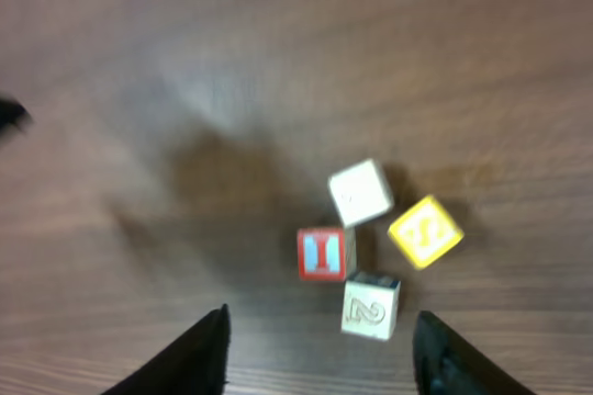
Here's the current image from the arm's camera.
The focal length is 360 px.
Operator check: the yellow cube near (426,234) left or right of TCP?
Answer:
I'm going with right.
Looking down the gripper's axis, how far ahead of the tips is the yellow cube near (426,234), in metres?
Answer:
0.098 m in the pointing direction.
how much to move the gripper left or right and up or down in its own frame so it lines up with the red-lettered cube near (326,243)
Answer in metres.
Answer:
Shift 0.002 m right and 0.044 m down.
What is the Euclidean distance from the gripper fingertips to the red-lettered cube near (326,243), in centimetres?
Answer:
12.1 cm away.
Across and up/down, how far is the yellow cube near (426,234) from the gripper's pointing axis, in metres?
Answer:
Move the gripper 0.057 m right and 0.029 m down.
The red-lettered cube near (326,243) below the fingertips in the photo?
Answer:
No.
